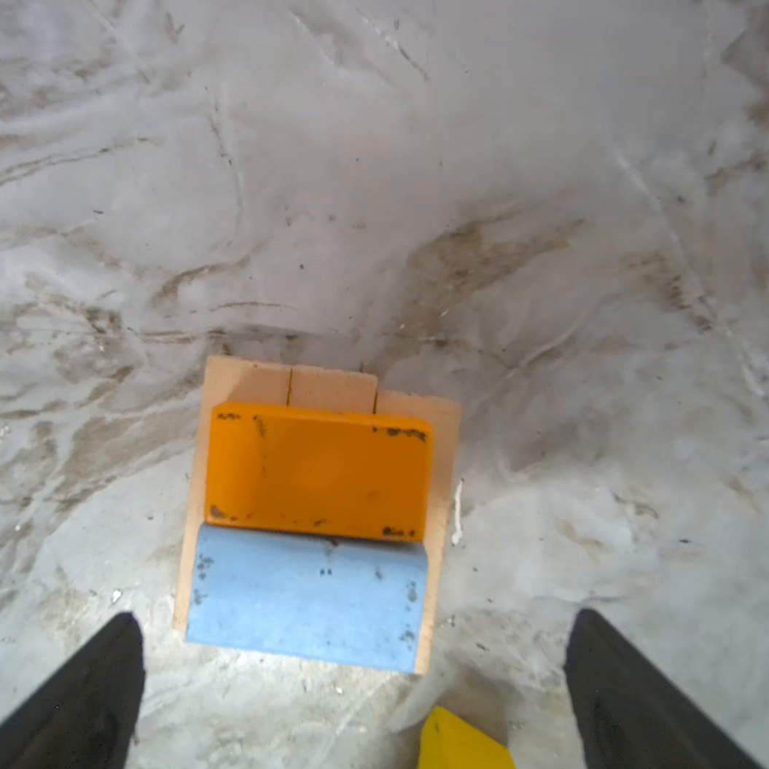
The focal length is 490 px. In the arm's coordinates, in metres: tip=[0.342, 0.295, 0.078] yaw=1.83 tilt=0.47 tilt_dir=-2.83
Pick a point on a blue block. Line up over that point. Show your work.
Blue block: pixel (306, 596)
Where the gripper would land: (354, 569)
Offset right in the image ≈ -0.012 m
Offset up in the image ≈ -0.006 m
Image right, in the arm's axes = (cos(yaw), sin(yaw)) = (cos(1.83), sin(1.83)) = (-0.256, 0.967)
Image up, in the arm's axes = (-sin(yaw), cos(yaw)) = (-0.967, -0.256)
Move = offset right × image right + offset up × image up = -0.012 × (-0.256, 0.967) + (-0.006) × (-0.967, -0.256) = (0.009, -0.010) m
Goal = tip + move = (0.342, 0.295) + (0.009, -0.010) = (0.351, 0.285) m
Distance to move = √(0.009² + (-0.010)²) = 0.013 m
Already lined up (within 0.02 m)? 0.013 < 0.02, so yes
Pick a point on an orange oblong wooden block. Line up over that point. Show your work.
Orange oblong wooden block: pixel (321, 472)
Where the gripper would land: (354, 569)
Offset right in the image ≈ -0.008 m
Offset up in the image ≈ 0.023 m
Image right, in the arm's axes = (cos(yaw), sin(yaw)) = (cos(1.83), sin(1.83)) = (-0.256, 0.967)
Image up, in the arm's axes = (-sin(yaw), cos(yaw)) = (-0.967, -0.256)
Move = offset right × image right + offset up × image up = -0.008 × (-0.256, 0.967) + 0.023 × (-0.967, -0.256) = (-0.020, -0.014) m
Goal = tip + move = (0.342, 0.295) + (-0.020, -0.014) = (0.322, 0.281) m
Distance to move = √((-0.020)² + (-0.014)²) = 0.024 m
Already lined up (within 0.02 m)? 0.024 ≥ 0.02, so no
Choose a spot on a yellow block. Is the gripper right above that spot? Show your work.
Yellow block: pixel (466, 764)
Where the gripper would land: (354, 569)
Offset right in the image ≈ 0.032 m
Offset up in the image ≈ -0.056 m
Image right, in the arm's axes = (cos(yaw), sin(yaw)) = (cos(1.83), sin(1.83)) = (-0.256, 0.967)
Image up, in the arm's axes = (-sin(yaw), cos(yaw)) = (-0.967, -0.256)
Move = offset right × image right + offset up × image up = 0.032 × (-0.256, 0.967) + (-0.056) × (-0.967, -0.256) = (0.046, 0.045) m
Goal = tip + move = (0.342, 0.295) + (0.046, 0.045) = (0.388, 0.340) m
Distance to move = √(0.046² + 0.045²) = 0.064 m
Lined up (within 0.02 m)? 0.064 ≥ 0.02, so no
